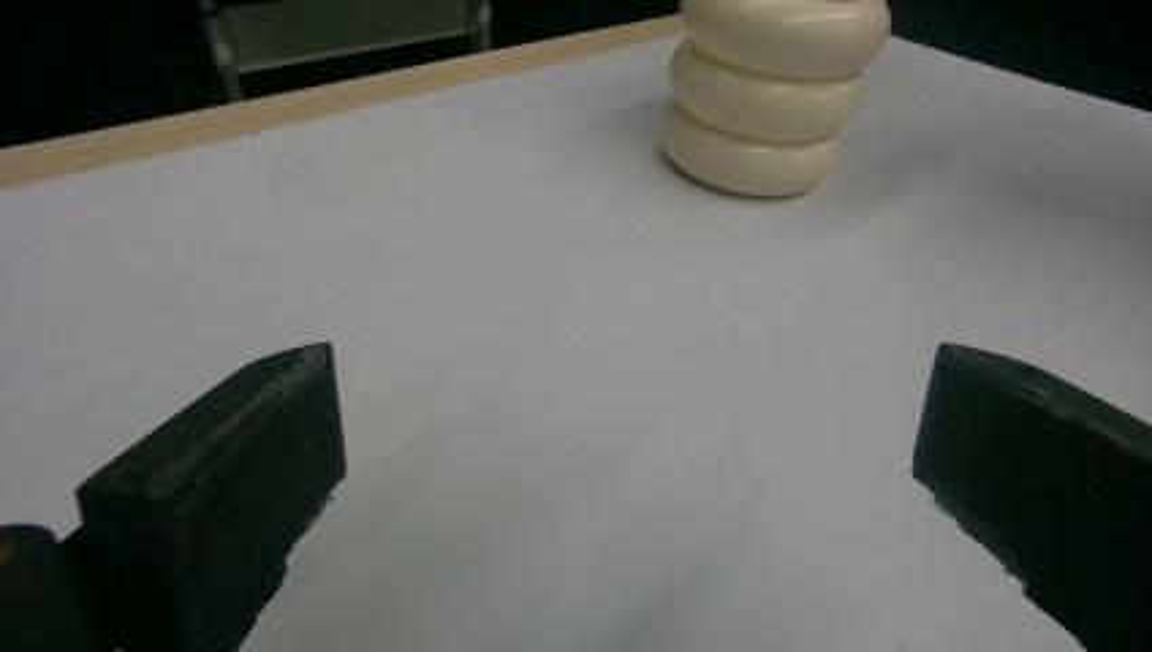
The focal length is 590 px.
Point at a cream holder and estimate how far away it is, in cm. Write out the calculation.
Pixel: (770, 58)
Opposite edges: (675, 97), (859, 97)
Span in pixels = 859 − 675 = 184 px
True span ≈ 9.3 cm
Distance from the camera = focal length × true span ÷ span in pixels = 590 × 9.3 ÷ 184 = 29.8 cm
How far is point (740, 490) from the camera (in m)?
0.191
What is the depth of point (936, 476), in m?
0.083
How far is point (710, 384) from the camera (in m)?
0.223
